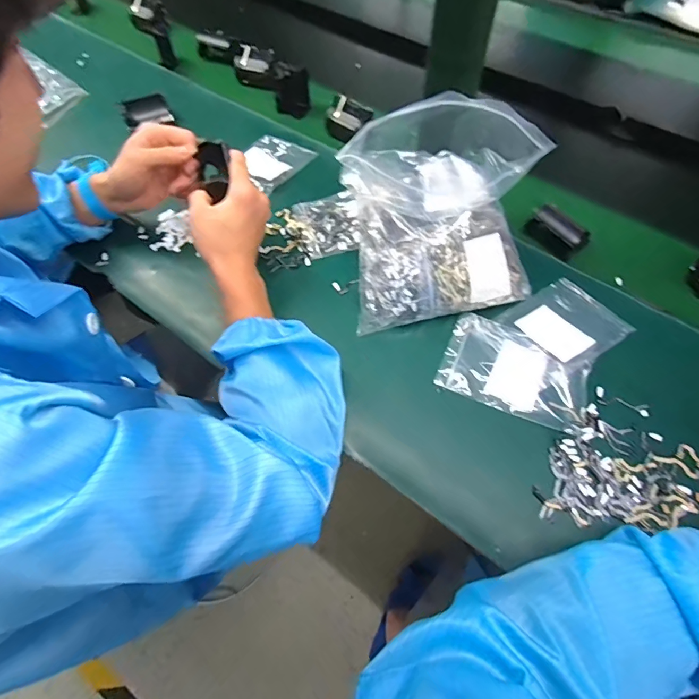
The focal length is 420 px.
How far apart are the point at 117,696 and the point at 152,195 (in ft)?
3.394

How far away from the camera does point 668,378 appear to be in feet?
1.442

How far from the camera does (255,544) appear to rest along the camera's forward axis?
314 millimetres

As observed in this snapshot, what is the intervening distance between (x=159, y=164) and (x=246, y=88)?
0.326 meters

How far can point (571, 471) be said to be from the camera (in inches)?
15.81

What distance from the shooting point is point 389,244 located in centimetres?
47.6

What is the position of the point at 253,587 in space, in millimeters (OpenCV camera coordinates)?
(-229, 568, 1011)

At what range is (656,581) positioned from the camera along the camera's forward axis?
30.0 centimetres

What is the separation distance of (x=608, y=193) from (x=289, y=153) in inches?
20.04

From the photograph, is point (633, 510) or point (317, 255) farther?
point (317, 255)

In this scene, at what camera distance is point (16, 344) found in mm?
300

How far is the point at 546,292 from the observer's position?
0.498m

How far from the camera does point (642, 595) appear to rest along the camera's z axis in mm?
296

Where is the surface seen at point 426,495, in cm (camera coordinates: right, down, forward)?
(7.3, 13.9, 40.3)

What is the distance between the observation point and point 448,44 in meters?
0.382

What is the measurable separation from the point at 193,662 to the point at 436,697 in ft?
3.127

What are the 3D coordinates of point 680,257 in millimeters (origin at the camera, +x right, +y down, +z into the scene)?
(402, -112, 514)

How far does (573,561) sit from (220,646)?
94.8 cm

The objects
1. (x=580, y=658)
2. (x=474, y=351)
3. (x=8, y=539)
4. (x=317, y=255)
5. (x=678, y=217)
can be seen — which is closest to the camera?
(x=8, y=539)

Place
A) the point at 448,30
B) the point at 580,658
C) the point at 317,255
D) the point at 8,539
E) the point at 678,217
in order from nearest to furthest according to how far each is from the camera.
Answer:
the point at 8,539 < the point at 580,658 < the point at 448,30 < the point at 317,255 < the point at 678,217

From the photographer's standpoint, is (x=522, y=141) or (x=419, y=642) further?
(x=522, y=141)

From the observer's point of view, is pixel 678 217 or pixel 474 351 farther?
pixel 678 217

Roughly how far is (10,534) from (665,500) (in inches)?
19.19
